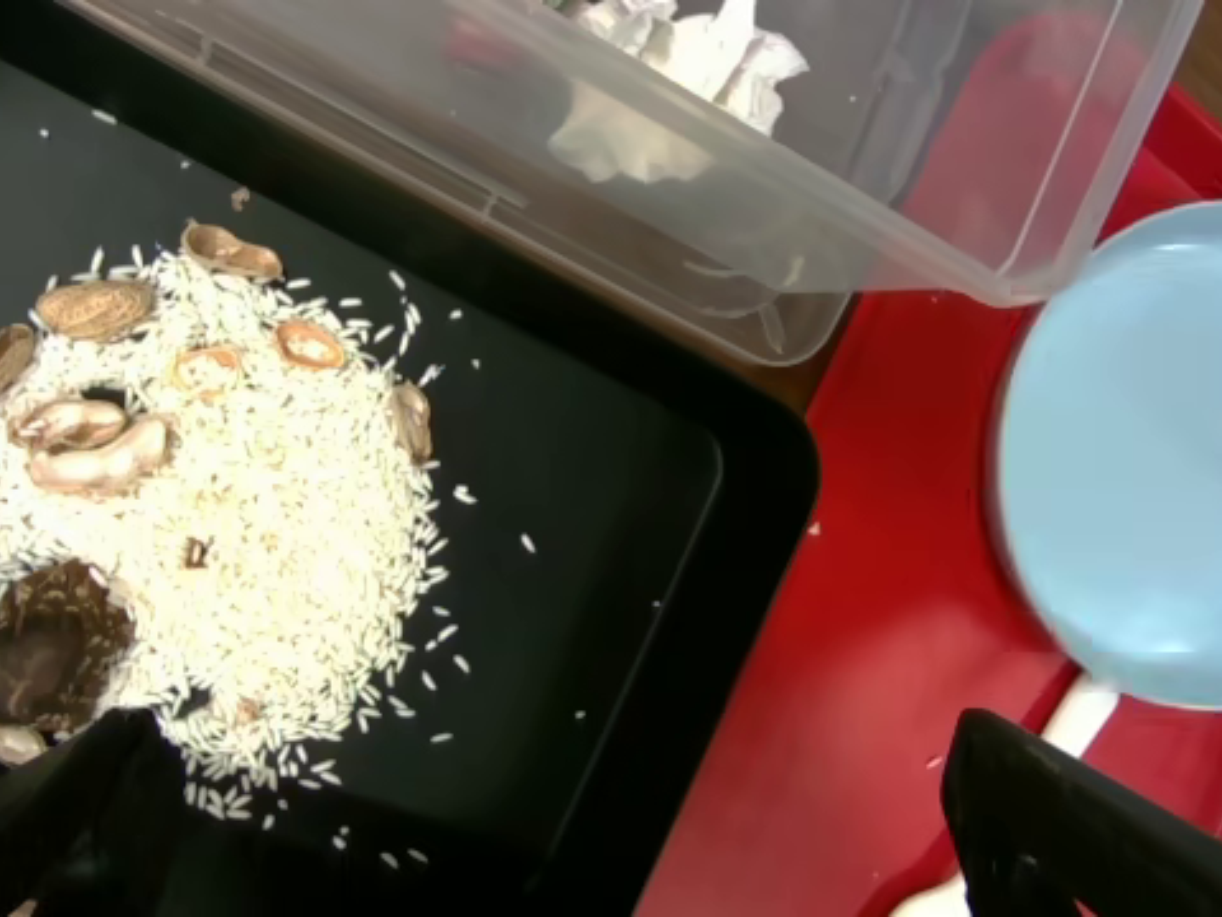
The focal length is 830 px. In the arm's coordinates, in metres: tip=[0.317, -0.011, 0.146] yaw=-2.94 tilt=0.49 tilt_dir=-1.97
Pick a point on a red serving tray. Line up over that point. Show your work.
Red serving tray: at (905, 640)
Where the gripper would land: (408, 546)
Gap right in the picture ≈ 0.178 m
Gap up in the picture ≈ -0.042 m
Picture right, in the arm's axes = (cos(yaw), sin(yaw)) = (cos(-2.94), sin(-2.94)) = (-0.980, -0.200)
Picture up, in the arm's axes = (-sin(yaw), cos(yaw)) = (0.200, -0.980)
Move = gap right × picture right + gap up × picture up = 0.178 × (-0.980, -0.200) + (-0.042) × (0.200, -0.980) = (-0.183, 0.006) m
New position = tip + move = (0.317, -0.011) + (-0.183, 0.006) = (0.134, -0.005) m
Length of the move = √((-0.183)² + 0.006²) = 0.183 m
Lined up already (within 0.02 m)? 0.183 ≥ 0.02, so no
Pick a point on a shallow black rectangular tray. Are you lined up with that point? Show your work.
Shallow black rectangular tray: at (627, 457)
Where the gripper would land: (408, 546)
Gap right in the picture ≈ 0.069 m
Gap up in the picture ≈ 0.026 m
Picture right, in the arm's axes = (cos(yaw), sin(yaw)) = (cos(-2.94), sin(-2.94)) = (-0.980, -0.200)
Picture up, in the arm's axes = (-sin(yaw), cos(yaw)) = (0.200, -0.980)
Move = gap right × picture right + gap up × picture up = 0.069 × (-0.980, -0.200) + 0.026 × (0.200, -0.980) = (-0.062, -0.039) m
New position = tip + move = (0.317, -0.011) + (-0.062, -0.039) = (0.255, -0.050) m
Length of the move = √((-0.062)² + (-0.039)²) = 0.073 m
Lined up (within 0.02 m)? 0.073 ≥ 0.02, so no
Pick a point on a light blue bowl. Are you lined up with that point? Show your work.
Light blue bowl: at (1187, 429)
Where the gripper would land: (408, 546)
Gap right in the picture ≈ 0.306 m
Gap up in the picture ≈ 0.037 m
Picture right, in the arm's axes = (cos(yaw), sin(yaw)) = (cos(-2.94), sin(-2.94)) = (-0.980, -0.200)
Picture up, in the arm's axes = (-sin(yaw), cos(yaw)) = (0.200, -0.980)
Move = gap right × picture right + gap up × picture up = 0.306 × (-0.980, -0.200) + 0.037 × (0.200, -0.980) = (-0.292, -0.097) m
New position = tip + move = (0.317, -0.011) + (-0.292, -0.097) = (0.025, -0.108) m
Length of the move = √((-0.292)² + (-0.097)²) = 0.308 m
Lined up (within 0.02 m)? 0.308 ≥ 0.02, so no
